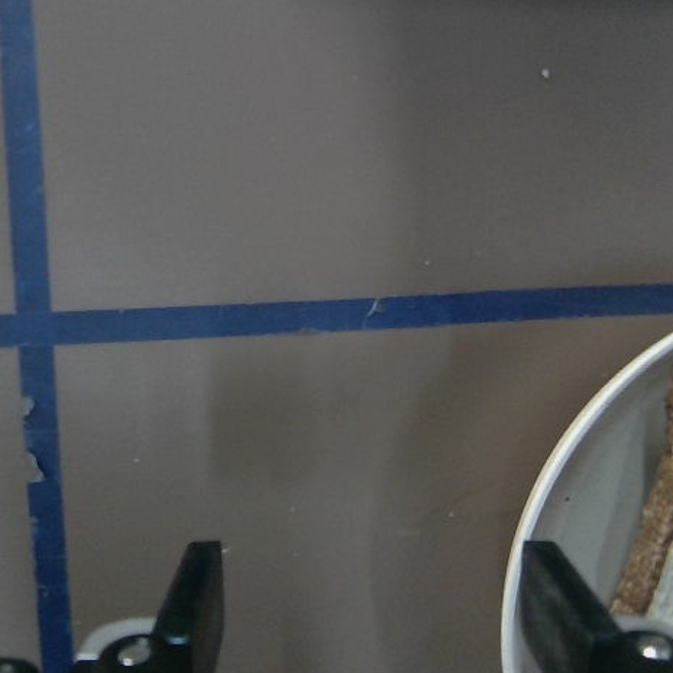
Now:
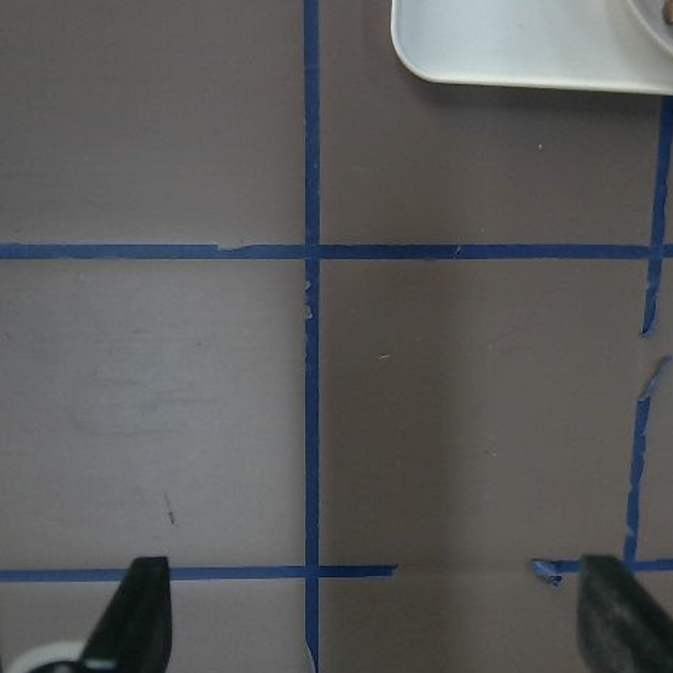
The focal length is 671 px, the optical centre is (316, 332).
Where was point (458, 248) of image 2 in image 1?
[371, 308]
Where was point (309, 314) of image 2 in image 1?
[39, 472]
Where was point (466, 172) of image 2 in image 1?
[382, 140]
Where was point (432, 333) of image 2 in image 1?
[324, 497]
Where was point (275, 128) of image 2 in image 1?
out of view
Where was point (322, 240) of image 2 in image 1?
[56, 304]
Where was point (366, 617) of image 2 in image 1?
out of view
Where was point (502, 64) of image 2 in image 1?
out of view
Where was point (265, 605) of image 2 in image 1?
out of view
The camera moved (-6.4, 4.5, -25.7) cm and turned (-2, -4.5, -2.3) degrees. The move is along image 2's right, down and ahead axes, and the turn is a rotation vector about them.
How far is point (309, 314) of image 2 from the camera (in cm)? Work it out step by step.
Match in image 1: (39, 472)
Lens distortion: small
With the camera's turn undone = (39, 472) rotated by (2, 4.5, 2.3) degrees = (96, 434)
Shift in x = 96 - 309 = -213 px
Pixels from centre = 96 - 316 = -220 px
Depth = (focal length × move right - pixels from centre × move ahead) / shift = (671 × (-6.4) - (-220) × (-25.7)) / (-213) = (-4294.4 - 5654) / (-213) = -9948.4 / (-213) = 46.7 cm
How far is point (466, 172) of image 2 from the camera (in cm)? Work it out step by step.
Match in image 1: (382, 140)
Lens distortion: small
With the camera's turn undone = (382, 140) rotated by (2, 4.5, 2.3) degrees = (445, 116)
Shift in y = 116 - 172 = -56 px
Pixels from centre = 116 - 332 = -216 px
Depth = (focal length × move down - pixels from centre × move ahead) / shift = (671 × 4.5 - (-216) × (-25.7)) / (-56) = (3019.5 - 5551.2) / (-56) = -2531.7 / (-56) = 45.2 cm
